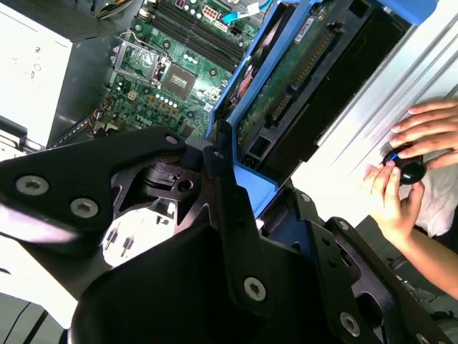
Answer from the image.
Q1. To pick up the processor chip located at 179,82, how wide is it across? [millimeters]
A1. Somewhere near 42 mm.

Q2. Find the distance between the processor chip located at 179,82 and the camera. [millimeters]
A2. About 423 mm from the camera.

